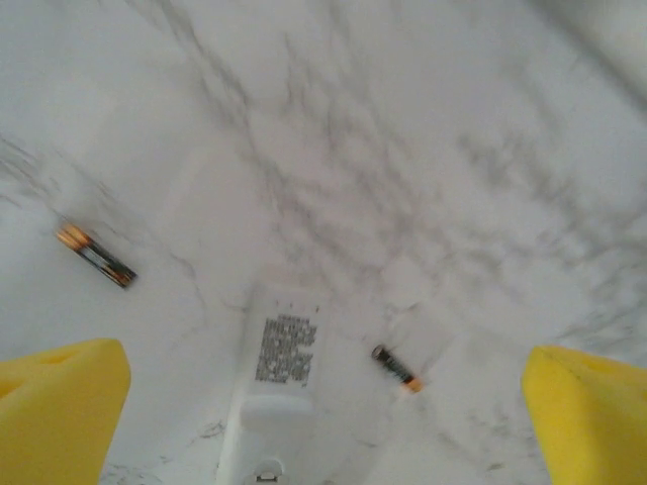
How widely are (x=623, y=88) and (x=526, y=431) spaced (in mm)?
363

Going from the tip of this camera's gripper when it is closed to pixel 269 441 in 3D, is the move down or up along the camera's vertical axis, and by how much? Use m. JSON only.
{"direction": "down", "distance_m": 0.083}

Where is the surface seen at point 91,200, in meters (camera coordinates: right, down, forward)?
(-0.125, -0.022, 0.212)

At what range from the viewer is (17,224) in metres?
0.198

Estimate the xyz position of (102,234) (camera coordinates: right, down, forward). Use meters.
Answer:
(-0.119, -0.003, 0.213)

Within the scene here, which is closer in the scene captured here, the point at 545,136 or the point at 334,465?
the point at 334,465

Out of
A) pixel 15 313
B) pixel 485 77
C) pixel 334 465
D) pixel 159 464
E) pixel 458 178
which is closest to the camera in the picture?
pixel 15 313

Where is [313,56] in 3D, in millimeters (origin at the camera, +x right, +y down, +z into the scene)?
(-6, -127, 272)

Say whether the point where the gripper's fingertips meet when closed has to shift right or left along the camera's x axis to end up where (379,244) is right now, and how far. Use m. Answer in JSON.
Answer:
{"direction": "right", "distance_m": 0.040}

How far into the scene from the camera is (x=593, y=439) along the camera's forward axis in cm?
7.1

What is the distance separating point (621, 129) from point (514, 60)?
15.7 cm

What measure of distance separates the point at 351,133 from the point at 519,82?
0.603ft

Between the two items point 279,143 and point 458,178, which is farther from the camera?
point 458,178

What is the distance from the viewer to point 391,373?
27.7cm

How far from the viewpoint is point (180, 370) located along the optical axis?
22.3 centimetres

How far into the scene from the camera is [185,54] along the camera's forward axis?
23.8 cm

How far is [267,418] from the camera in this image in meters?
0.221

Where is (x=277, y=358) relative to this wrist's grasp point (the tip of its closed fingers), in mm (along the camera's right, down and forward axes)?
(-27, 38, 132)

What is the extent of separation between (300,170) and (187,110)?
0.078 metres

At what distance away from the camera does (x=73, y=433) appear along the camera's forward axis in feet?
0.251

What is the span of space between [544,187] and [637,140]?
0.521 feet

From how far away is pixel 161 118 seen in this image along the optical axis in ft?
0.752

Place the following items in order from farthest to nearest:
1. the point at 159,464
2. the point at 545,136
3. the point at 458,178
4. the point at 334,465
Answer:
the point at 545,136
the point at 458,178
the point at 334,465
the point at 159,464

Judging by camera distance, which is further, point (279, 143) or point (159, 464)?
point (279, 143)

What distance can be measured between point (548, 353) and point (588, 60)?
16.94 inches

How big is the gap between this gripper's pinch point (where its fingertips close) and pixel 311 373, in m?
0.147

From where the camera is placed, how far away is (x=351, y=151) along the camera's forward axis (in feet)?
0.911
